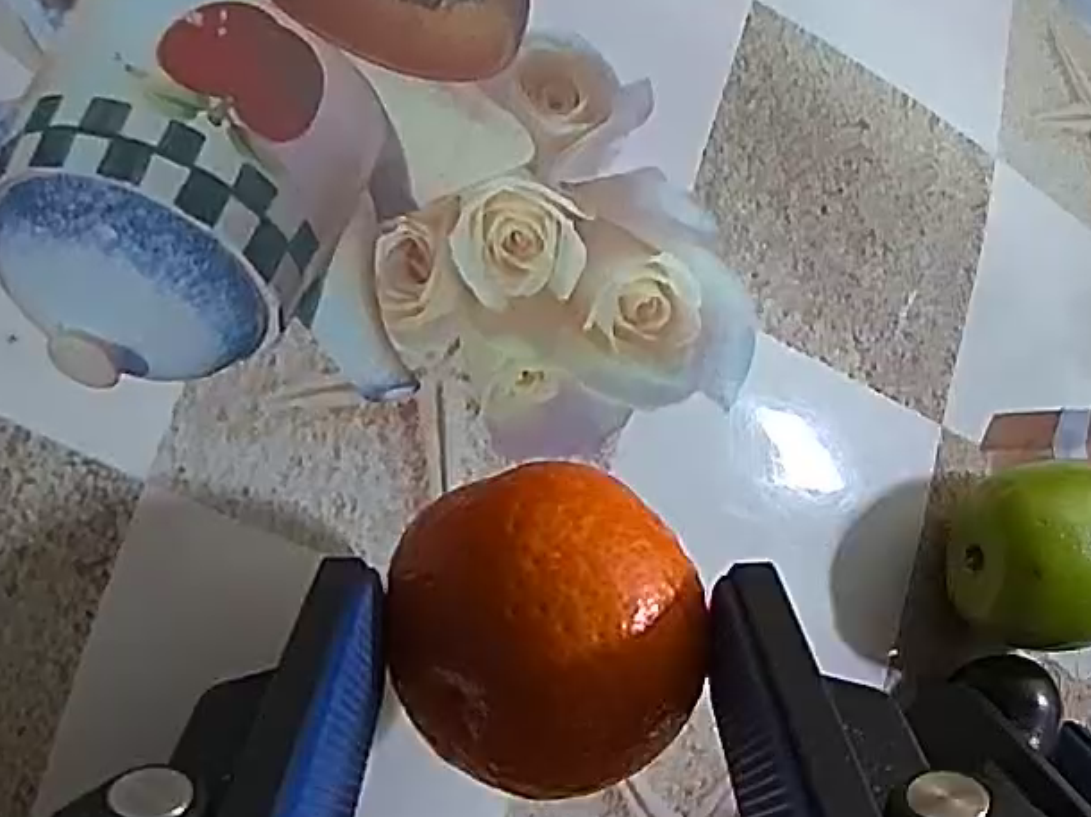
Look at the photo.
Q: is a 7 cm opening between the fingers wide enough for the orange at (549, 624)?
A: Yep
Q: If the orange at (549, 624) stays put, which way does the green fruit at (1056, 553) go to reach it, right or left?
A: Left
Q: Would getting the orange at (549, 624) to the green fruit at (1056, 553) involve moving it closer to the camera or farther from the camera?
A: Farther
